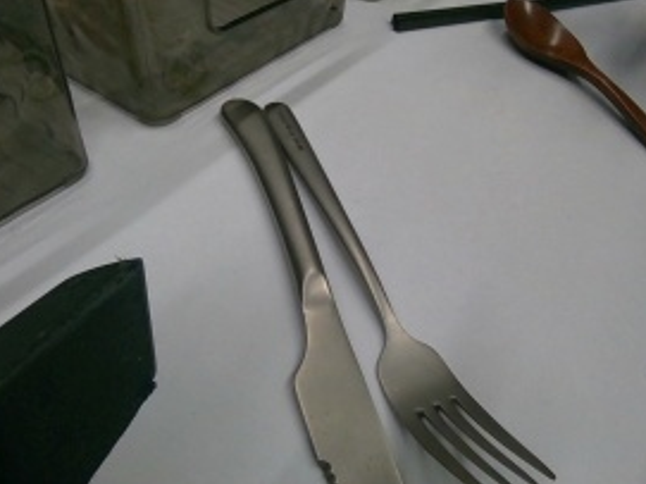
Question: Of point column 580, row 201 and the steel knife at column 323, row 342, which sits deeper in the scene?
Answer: point column 580, row 201

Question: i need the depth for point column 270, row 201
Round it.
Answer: 0.21 m

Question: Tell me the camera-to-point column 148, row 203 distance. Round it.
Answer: 0.20 m

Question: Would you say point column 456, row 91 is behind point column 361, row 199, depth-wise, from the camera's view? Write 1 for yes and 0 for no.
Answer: 1

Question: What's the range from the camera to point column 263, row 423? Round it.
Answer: 0.15 m

